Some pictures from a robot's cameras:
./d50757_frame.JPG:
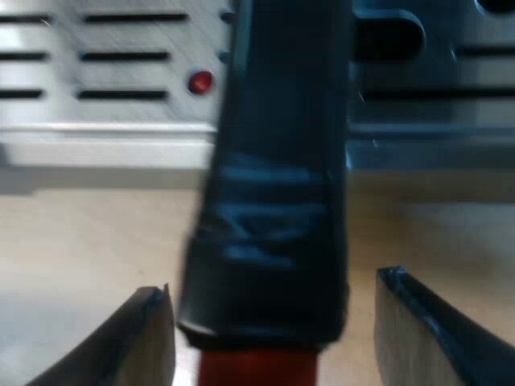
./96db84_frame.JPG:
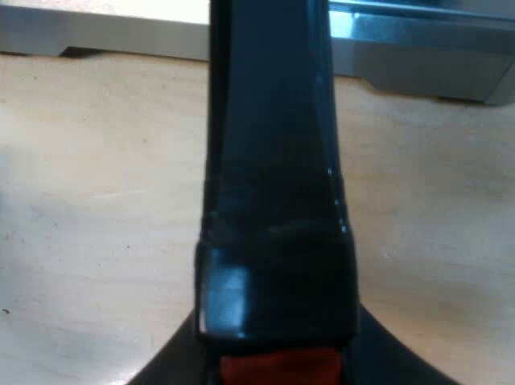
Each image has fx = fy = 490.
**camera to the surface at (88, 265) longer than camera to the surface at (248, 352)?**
Yes

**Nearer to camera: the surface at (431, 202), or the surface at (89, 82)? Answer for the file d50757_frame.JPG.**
The surface at (89, 82)

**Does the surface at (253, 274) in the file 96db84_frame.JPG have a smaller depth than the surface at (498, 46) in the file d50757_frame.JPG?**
Yes

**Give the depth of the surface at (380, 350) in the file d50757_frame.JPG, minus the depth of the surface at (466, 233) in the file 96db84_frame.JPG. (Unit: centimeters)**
-14.3 cm

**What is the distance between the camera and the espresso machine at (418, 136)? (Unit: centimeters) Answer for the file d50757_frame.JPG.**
Roughly 18.1 cm

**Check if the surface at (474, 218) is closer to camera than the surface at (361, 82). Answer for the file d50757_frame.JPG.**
No

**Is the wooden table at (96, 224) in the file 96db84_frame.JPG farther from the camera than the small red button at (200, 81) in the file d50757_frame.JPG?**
Yes

